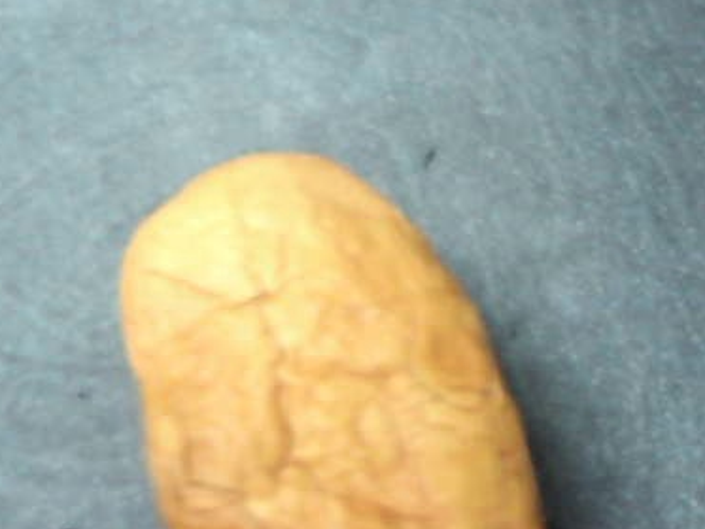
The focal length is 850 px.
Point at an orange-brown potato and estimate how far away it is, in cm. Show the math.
Pixel: (337, 469)
Edges: (167, 521), (520, 422)
Apparent size = √((520 - 167)² + (521 - 422)²) = 367 px
Physical size ≈ 4.7 cm
Distance = focal length × physical size / apparent size = 850 × 4.7 / 367 = 10.9 cm
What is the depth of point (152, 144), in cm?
17.5
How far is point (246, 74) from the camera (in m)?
0.18
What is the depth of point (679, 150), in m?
0.17
